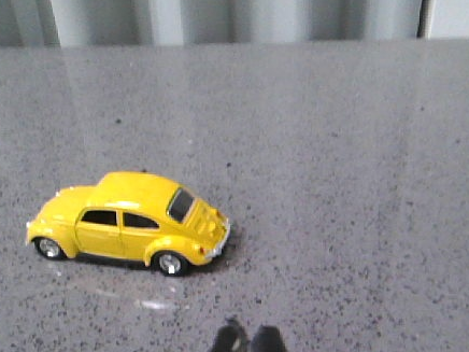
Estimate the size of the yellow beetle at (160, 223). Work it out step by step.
Actual size ≈ 10.4 cm
Endpoints: (42, 208), (229, 233)
Size in the image = √((229 − 42)² + (233 − 208)²) = 189 px
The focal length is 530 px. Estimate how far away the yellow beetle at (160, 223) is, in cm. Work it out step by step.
Depth = focal length × actual size ÷ size in the image = 530 × 10.4 ÷ 189 = 29.2 cm
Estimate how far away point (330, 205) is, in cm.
33.1
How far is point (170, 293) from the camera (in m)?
0.27
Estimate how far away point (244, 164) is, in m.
0.38
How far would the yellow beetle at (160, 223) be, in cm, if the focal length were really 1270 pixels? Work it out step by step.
Depth = focal length × actual size ÷ size in the image = 1270 × 10.4 ÷ 189 = 69.9 cm
